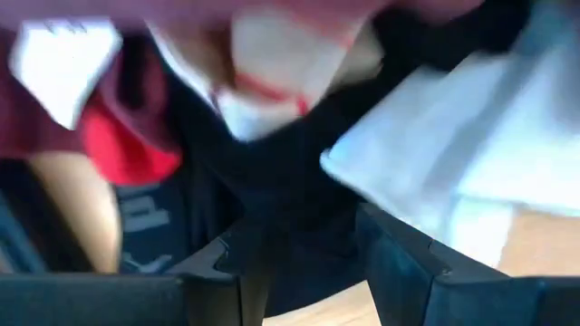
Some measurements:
[request] how much farther is point x=361, y=189 compared to point x=159, y=292
No need to be exact.
[reply] 74 millimeters
[request] how much farther is point x=298, y=290 compared to point x=470, y=196
No need to be exact.
[reply] 24 millimeters
[request] how much farther is point x=233, y=209 compared to point x=375, y=81
No need to be exact.
[reply] 20 millimeters
[request] How far into the scene is point x=447, y=145, counting from the camera? No need to be exact.
[reply] 107 millimeters
[request] How far is point x=361, y=189 located from point x=470, y=196? No need to be exact.
[reply] 41 millimeters
